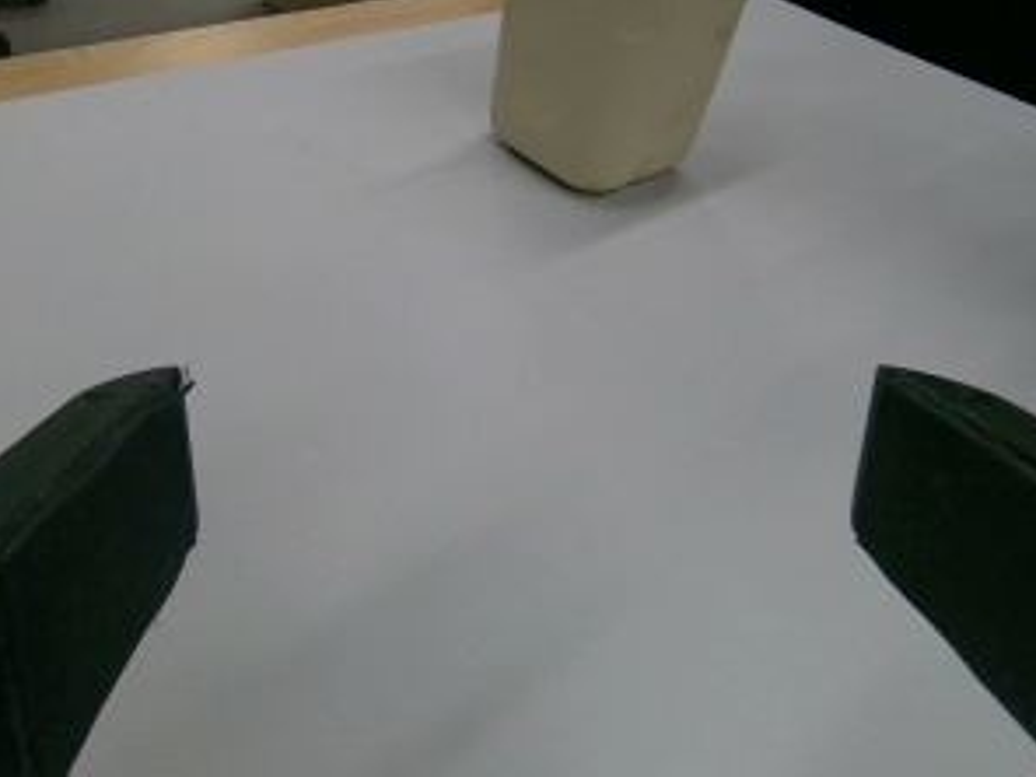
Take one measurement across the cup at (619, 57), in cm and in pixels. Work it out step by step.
True size ≈ 9.7 cm
Opposite edges: (498, 40), (720, 72)
Size in the image = √((720 − 498)² + (72 − 40)²) = 224 px
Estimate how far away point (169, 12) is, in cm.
190.4
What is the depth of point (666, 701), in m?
0.18
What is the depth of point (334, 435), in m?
0.23
